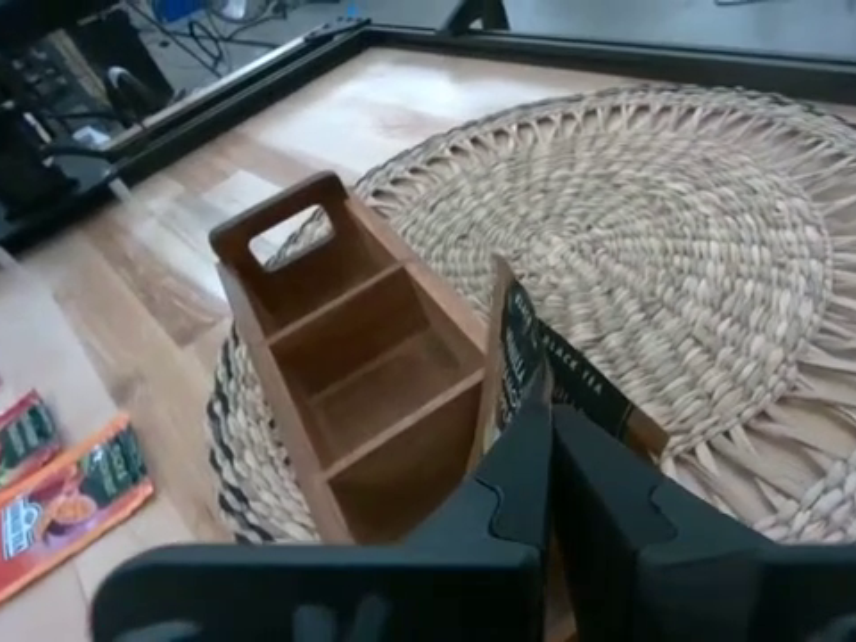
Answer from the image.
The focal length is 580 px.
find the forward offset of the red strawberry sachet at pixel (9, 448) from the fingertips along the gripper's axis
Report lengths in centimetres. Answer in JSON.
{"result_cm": 16.7}
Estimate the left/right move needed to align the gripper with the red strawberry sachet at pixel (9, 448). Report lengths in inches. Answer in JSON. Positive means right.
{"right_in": -10.6}
